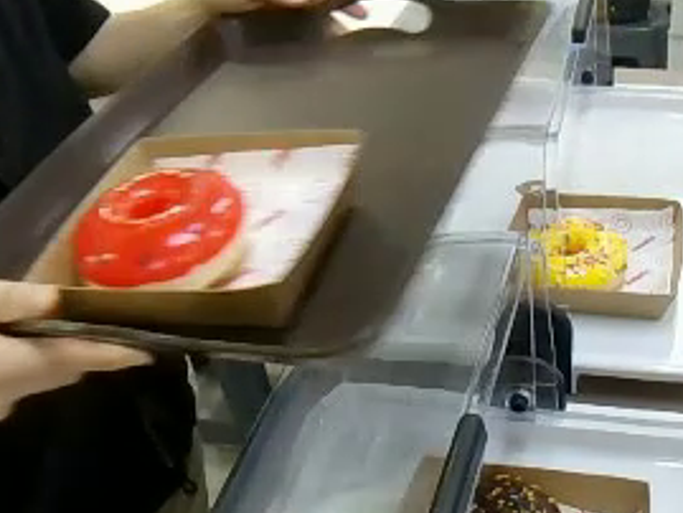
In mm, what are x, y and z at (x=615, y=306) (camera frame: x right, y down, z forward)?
(205, 35, 669)

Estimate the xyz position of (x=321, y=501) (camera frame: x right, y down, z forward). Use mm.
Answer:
(-15, 155, 574)

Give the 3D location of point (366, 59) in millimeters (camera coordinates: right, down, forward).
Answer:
(15, -137, 635)

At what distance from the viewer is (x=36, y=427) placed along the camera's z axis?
0.647 metres

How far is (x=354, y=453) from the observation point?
0.603m

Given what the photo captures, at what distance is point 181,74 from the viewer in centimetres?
65.3

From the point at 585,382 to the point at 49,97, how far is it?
1.454ft

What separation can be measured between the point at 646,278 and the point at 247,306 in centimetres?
41.1

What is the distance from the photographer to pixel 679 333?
25.60 inches

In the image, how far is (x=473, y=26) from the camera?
24.47 inches

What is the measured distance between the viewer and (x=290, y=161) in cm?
49.3

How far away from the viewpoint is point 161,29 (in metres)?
0.740

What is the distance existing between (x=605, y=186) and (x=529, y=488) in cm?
39.4

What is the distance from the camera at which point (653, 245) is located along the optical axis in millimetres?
743

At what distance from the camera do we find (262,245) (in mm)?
436

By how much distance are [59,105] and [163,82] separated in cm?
9.5

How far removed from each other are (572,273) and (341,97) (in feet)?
0.765

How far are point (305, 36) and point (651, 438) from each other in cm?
38.8
